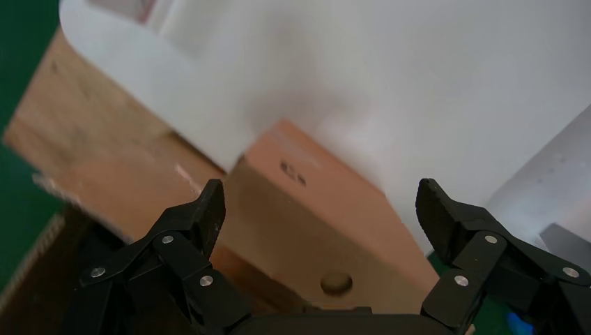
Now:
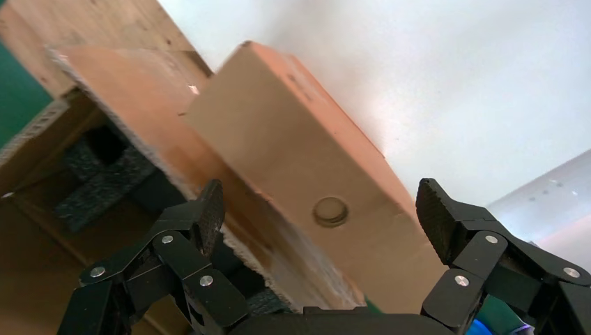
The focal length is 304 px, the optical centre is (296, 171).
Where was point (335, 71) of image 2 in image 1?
[302, 117]
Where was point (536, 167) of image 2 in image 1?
[517, 157]
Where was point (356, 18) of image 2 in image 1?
[308, 68]
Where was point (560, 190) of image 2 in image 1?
[566, 165]
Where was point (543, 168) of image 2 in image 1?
[524, 157]
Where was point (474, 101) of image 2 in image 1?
[437, 113]
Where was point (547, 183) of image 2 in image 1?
[550, 161]
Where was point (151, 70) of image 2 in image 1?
[134, 163]
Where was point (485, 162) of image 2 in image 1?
[466, 164]
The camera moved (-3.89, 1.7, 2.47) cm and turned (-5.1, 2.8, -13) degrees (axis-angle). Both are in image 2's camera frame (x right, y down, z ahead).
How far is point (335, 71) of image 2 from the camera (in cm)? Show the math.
Same point in image 1: (302, 117)
Lens distortion: small
Without the rotation = (302, 117) rotated by (5.1, -2.8, 13) degrees = (303, 90)
Disparity in x = 303 − 335 = -32 px
Pixels from centre = 303 − 296 = 7 px
Depth = (focal length × move right − pixels from centre × move ahead) / disparity = (304 × (-3.89) − 7 × 2.47) / (-32) = (-1182.56 − 17.29) / (-32) = -1199.85 / (-32) = 37.5 cm
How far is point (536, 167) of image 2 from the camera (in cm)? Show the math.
Same point in image 1: (517, 157)
Lens distortion: small
Without the rotation = (517, 157) rotated by (5.1, -2.8, 13) degrees = (496, 178)
Disparity in x = 496 − 536 = -40 px
Pixels from centre = 496 − 296 = 200 px
Depth = (focal length × move right − pixels from centre × move ahead) / disparity = (304 × (-3.89) − 200 × 2.47) / (-40) = (-1182.56 − 494) / (-40) = -1676.56 / (-40) = 41.9 cm
